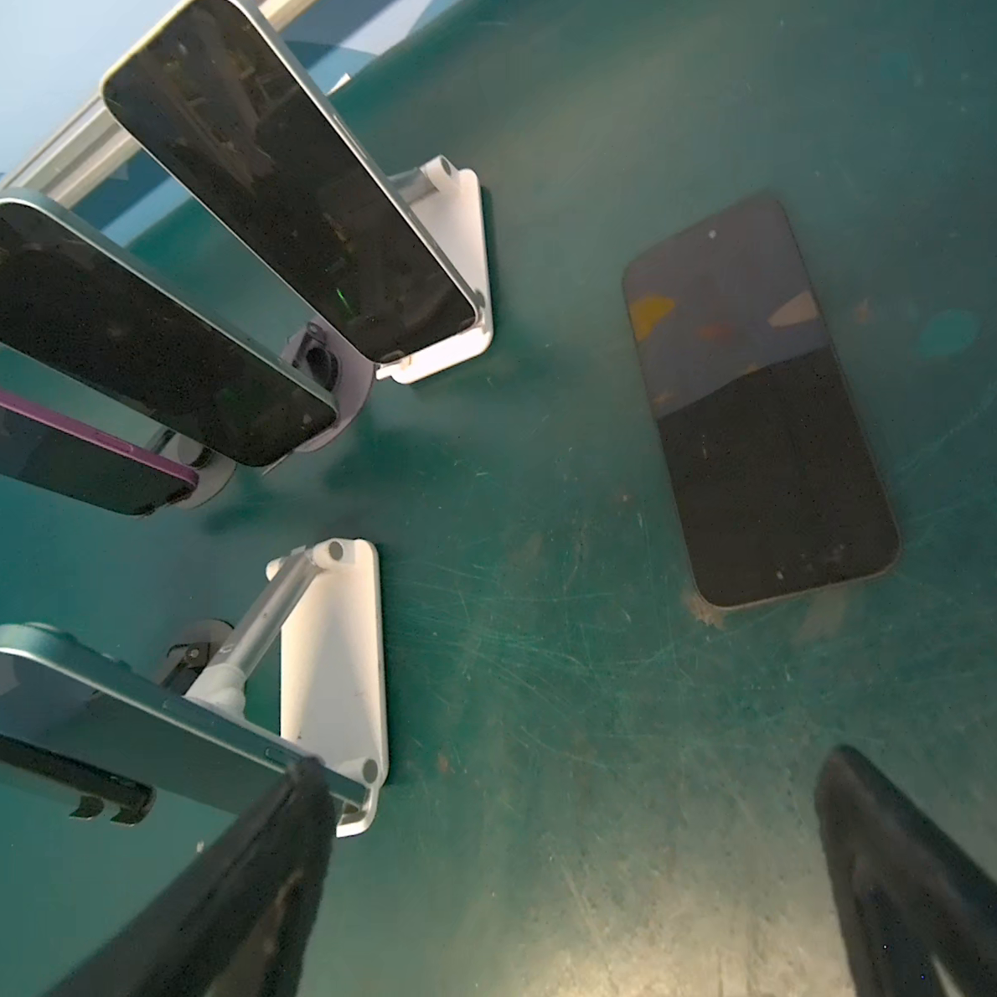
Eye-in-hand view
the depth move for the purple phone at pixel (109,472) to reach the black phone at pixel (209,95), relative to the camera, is closer
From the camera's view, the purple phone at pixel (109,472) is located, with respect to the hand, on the left.
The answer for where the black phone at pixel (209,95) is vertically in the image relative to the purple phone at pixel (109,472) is up.
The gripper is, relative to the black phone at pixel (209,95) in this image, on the right.
